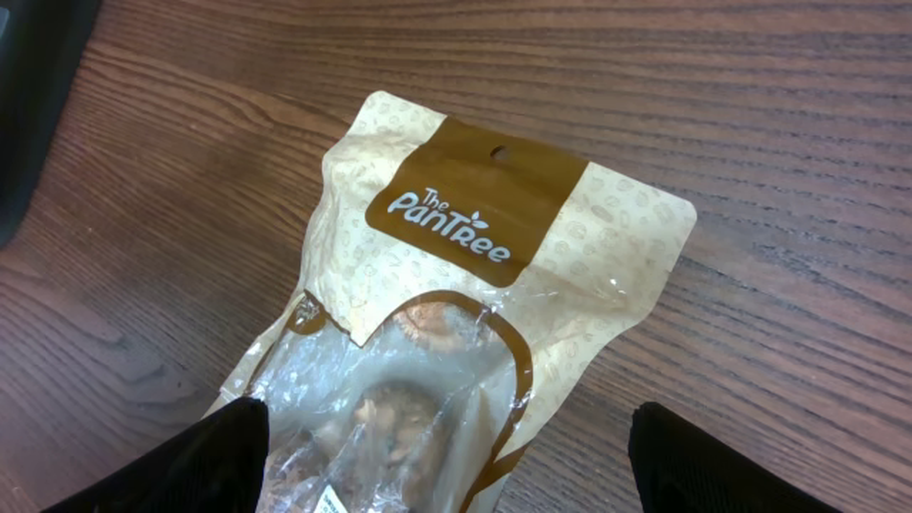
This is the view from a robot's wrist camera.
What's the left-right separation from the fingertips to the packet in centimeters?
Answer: 1.4 to the right
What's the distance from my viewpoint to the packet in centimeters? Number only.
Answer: 17.0
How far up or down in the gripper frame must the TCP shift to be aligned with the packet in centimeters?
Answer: 0.2 up
